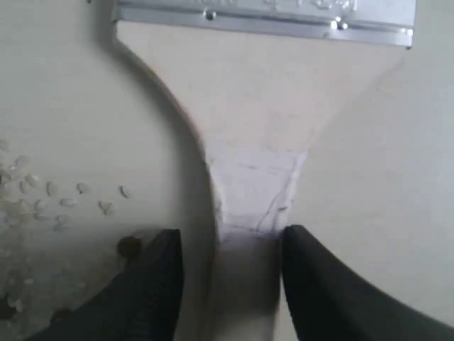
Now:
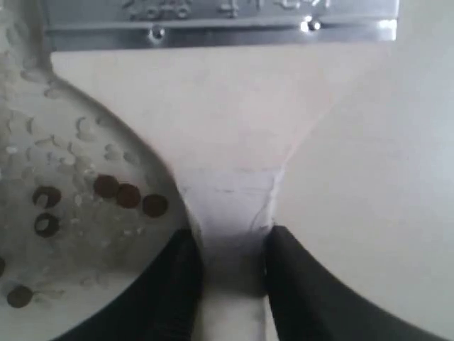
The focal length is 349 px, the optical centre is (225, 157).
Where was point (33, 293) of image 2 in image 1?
out of view
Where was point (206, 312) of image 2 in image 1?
out of view
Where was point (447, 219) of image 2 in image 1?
[448, 271]
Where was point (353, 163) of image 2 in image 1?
[337, 229]
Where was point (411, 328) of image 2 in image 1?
on the gripper
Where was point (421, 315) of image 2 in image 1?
out of view
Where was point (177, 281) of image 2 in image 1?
on the gripper
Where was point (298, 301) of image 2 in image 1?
on the gripper
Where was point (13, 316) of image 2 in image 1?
out of view
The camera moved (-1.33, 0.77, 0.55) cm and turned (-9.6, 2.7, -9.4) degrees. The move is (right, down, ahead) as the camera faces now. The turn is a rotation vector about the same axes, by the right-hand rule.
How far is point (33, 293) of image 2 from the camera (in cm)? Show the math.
In image 1: out of view, so can't triangulate
Estimated depth ~ 12.5 cm
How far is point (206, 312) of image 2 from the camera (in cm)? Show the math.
In image 1: out of view, so can't triangulate
Estimated depth ~ 11.4 cm
